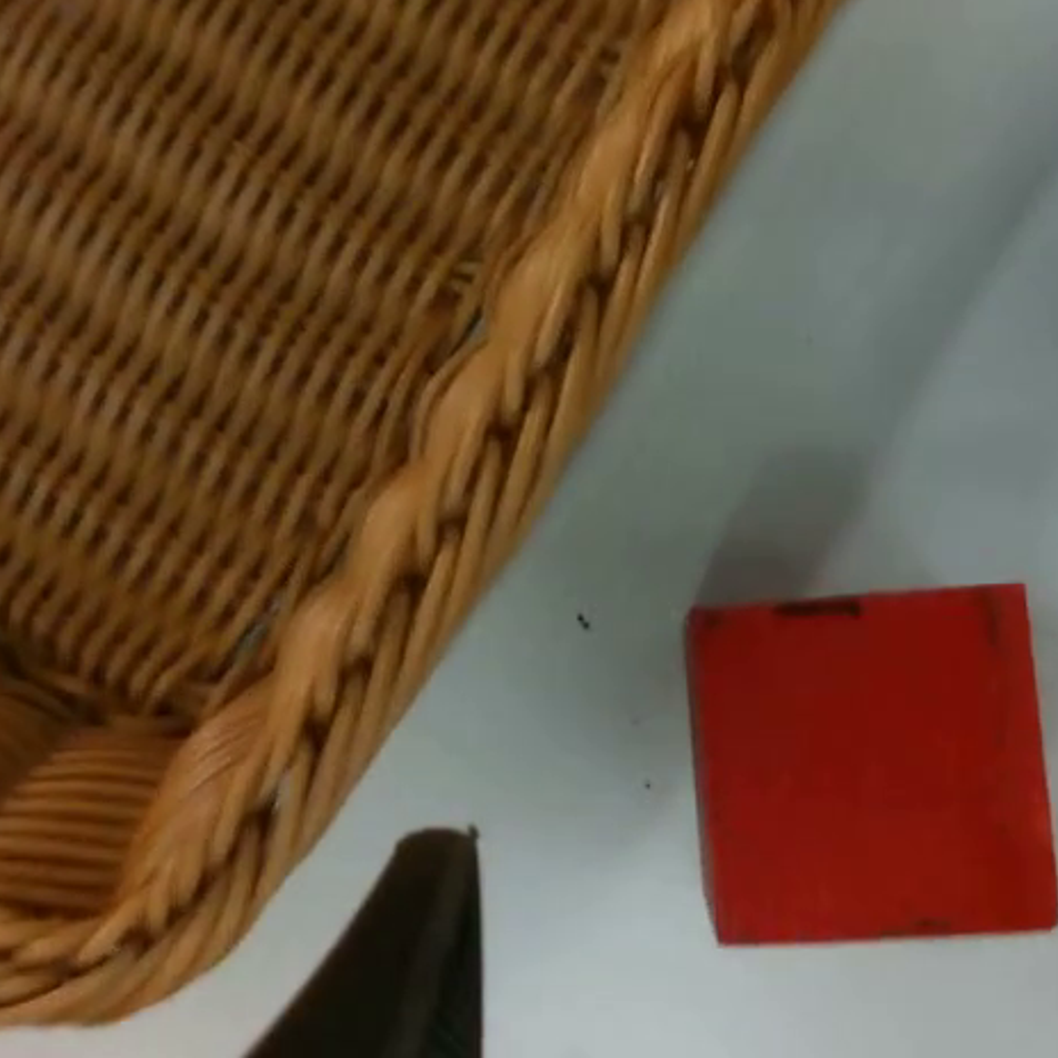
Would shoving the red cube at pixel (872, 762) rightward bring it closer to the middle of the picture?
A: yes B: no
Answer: B
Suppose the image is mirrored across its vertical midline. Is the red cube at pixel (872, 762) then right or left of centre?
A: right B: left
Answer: B
